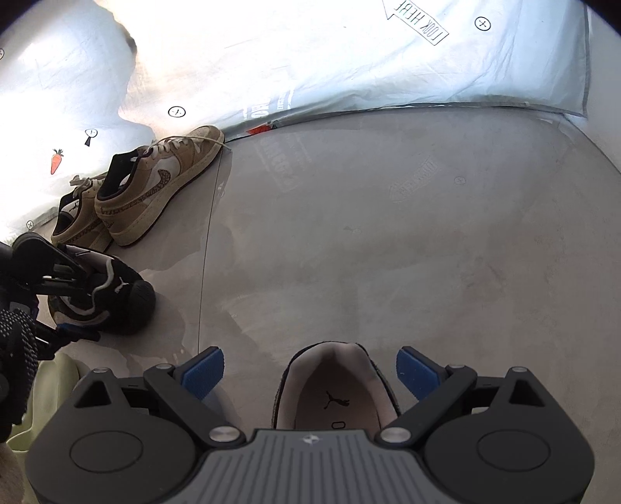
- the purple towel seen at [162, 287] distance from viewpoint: Not found
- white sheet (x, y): [310, 58]
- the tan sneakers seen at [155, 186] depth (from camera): 34 cm
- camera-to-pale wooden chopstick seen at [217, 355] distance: Can't see any pale wooden chopstick
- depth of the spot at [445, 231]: 27 cm
